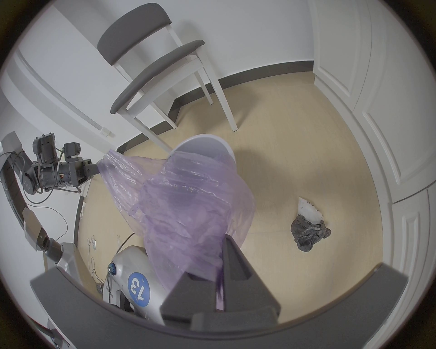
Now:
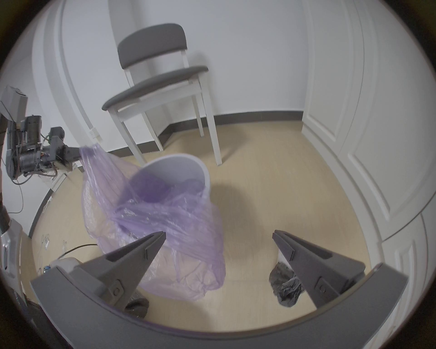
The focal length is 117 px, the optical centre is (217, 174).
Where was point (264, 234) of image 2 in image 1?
[285, 191]
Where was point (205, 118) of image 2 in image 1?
[210, 84]
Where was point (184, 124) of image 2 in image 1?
[189, 95]
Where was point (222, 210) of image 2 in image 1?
[245, 174]
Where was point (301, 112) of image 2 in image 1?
[311, 62]
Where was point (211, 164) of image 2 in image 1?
[227, 131]
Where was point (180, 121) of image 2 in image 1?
[184, 93]
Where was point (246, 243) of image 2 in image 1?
[270, 200]
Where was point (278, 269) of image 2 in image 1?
[297, 221]
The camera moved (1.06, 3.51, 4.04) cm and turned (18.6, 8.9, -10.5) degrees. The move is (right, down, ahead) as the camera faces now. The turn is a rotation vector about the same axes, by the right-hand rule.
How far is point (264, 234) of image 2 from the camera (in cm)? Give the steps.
In image 1: (285, 191)
Lens distortion: too large to triangulate
Depth: about 33.9 cm
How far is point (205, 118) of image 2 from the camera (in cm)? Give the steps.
In image 1: (210, 84)
Lens distortion: too large to triangulate
Depth: about 91.9 cm
